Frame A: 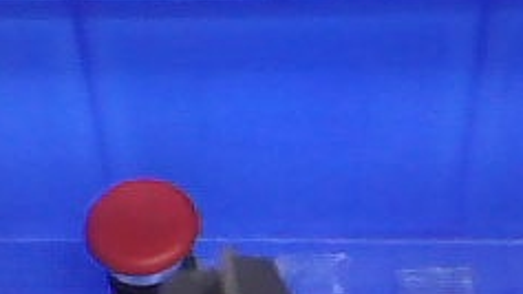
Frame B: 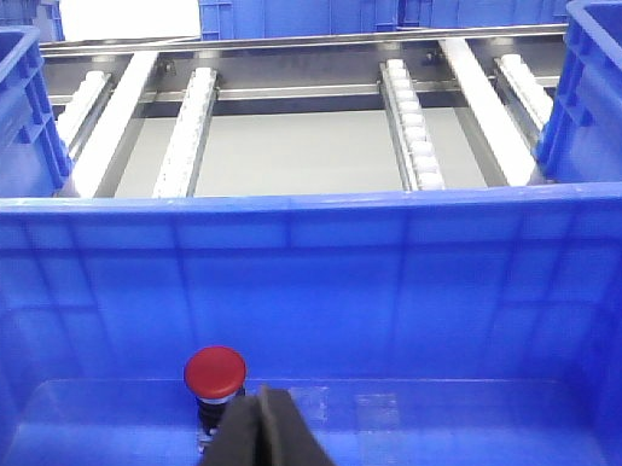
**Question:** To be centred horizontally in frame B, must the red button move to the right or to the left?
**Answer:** Right

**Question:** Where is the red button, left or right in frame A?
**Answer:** Left

